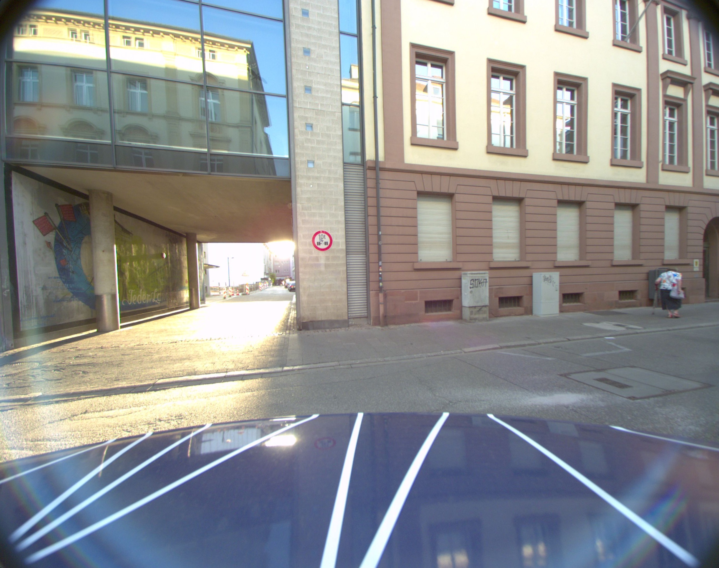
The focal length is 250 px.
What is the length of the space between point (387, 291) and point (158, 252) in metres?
11.3

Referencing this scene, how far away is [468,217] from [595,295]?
592 centimetres

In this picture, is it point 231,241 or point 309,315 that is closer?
point 309,315

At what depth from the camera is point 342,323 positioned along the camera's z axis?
7166 millimetres

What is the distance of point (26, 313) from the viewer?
5.98 meters

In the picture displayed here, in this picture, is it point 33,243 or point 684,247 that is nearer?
point 33,243

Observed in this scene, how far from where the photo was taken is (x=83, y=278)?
25.0ft

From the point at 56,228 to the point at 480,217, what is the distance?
477 inches

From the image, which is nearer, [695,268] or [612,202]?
[612,202]

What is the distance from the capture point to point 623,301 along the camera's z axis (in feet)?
32.4

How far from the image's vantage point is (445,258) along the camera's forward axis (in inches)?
317

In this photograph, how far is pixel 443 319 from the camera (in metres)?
7.82

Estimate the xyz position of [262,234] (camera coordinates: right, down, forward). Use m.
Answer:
(-5.63, -3.01, 14.48)

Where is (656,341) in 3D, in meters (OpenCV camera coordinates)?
(7.11, 1.32, 6.07)

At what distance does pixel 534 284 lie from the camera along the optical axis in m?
8.54

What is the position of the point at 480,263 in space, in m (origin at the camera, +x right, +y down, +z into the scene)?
(3.82, -0.75, 8.08)

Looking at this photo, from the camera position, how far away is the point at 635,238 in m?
9.94

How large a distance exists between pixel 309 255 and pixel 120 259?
7.77 m

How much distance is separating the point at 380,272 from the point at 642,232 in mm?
10903

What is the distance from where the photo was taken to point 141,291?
10393 millimetres

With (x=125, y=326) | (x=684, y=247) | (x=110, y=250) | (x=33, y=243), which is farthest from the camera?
(x=684, y=247)

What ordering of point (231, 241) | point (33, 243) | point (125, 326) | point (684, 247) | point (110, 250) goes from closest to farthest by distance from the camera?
1. point (33, 243)
2. point (110, 250)
3. point (125, 326)
4. point (684, 247)
5. point (231, 241)

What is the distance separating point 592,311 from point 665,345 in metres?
3.85
